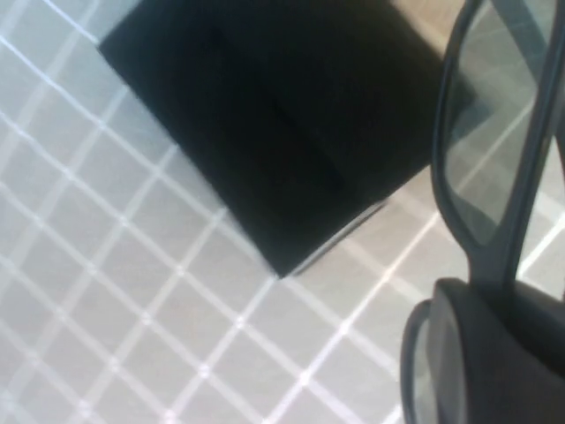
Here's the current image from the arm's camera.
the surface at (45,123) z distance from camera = 355 millimeters
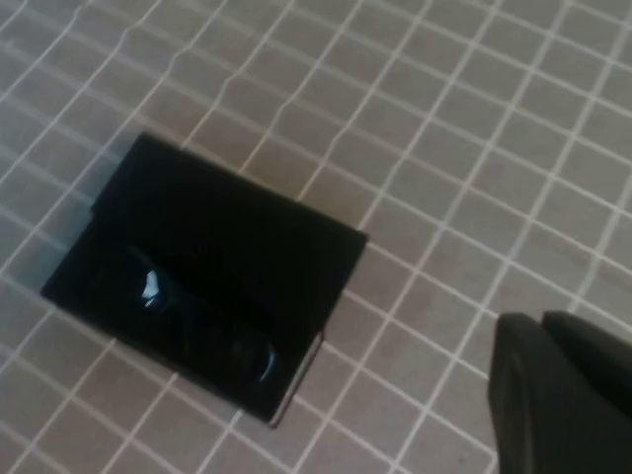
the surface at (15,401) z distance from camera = 386 millimeters
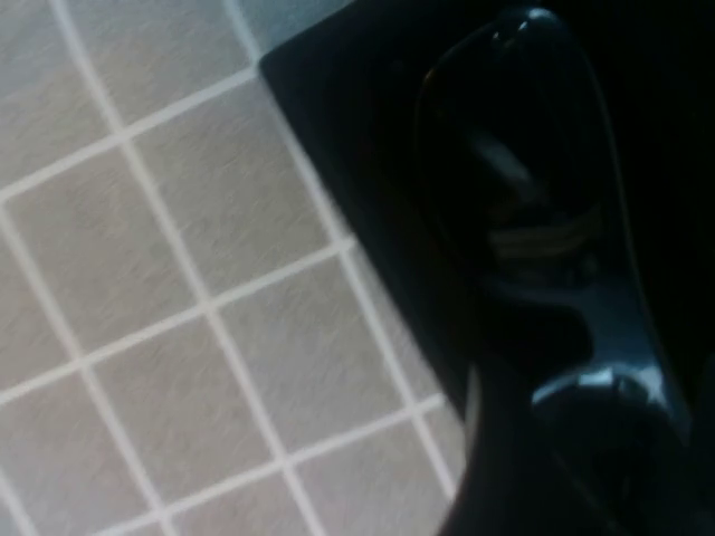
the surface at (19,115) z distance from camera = 180 millimeters
